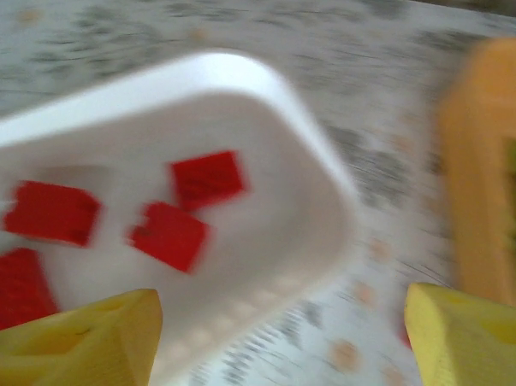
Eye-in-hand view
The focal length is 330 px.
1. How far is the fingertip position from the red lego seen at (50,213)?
approx. 16.7 cm
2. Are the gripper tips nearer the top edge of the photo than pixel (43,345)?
yes
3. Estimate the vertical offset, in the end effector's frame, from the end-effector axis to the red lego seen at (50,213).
down: 2.9 cm
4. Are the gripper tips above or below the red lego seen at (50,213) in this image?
below
